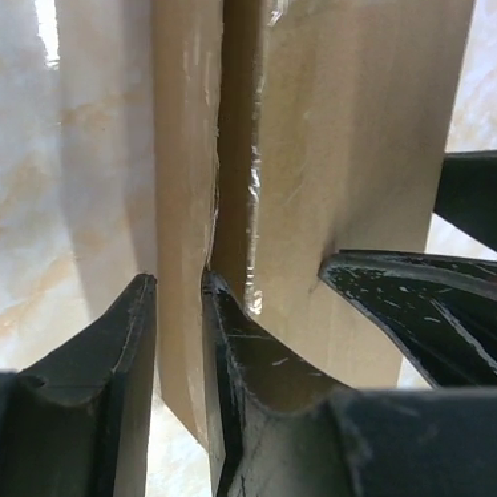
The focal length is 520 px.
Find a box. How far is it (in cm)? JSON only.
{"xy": [312, 36], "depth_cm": 13.3}
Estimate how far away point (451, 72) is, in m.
0.171
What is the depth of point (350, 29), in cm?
14.0
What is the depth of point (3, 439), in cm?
3.4
